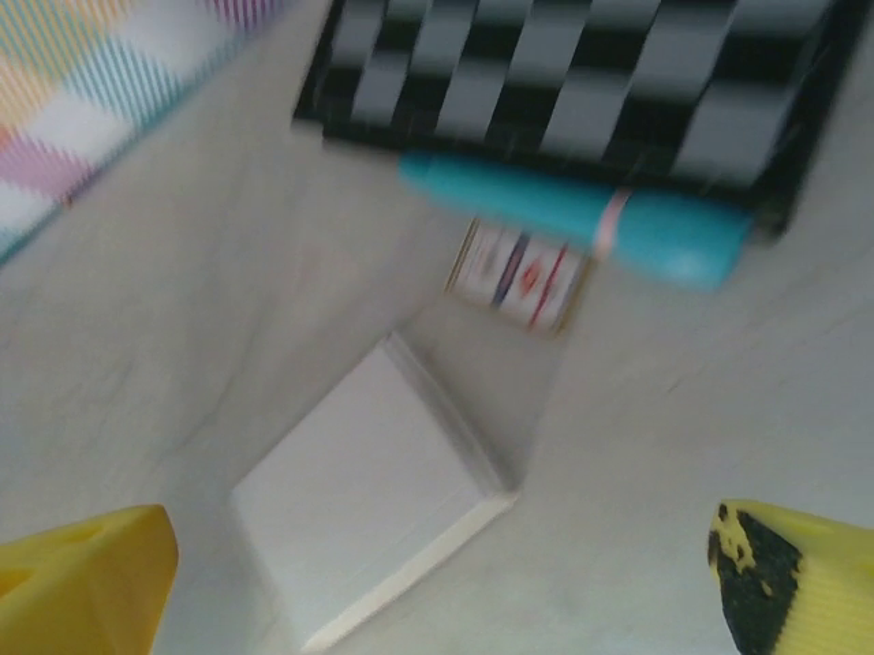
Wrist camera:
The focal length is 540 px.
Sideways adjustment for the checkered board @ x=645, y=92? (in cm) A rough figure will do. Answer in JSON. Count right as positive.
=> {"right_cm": 12}
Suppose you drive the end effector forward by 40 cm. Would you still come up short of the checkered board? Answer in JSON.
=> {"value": false}
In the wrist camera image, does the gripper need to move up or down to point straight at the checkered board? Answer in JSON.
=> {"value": "up"}
